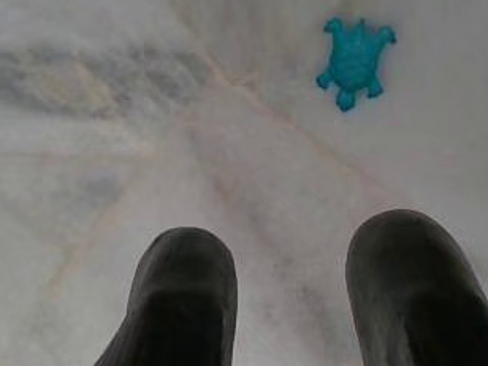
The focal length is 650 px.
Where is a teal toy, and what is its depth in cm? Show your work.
Location: (360, 45)
Endpoints: (350, 109), (361, 19)
Size in pixels = √((361 − 350)² + (109 − 19)²) = 91 px
Actual size ≈ 9.1 cm
Depth = focal length × actual size / size in pixels = 650 × 9.1 / 91 = 65.0 cm
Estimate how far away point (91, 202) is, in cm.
70.9
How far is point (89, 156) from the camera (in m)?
0.710
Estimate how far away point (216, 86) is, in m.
0.690
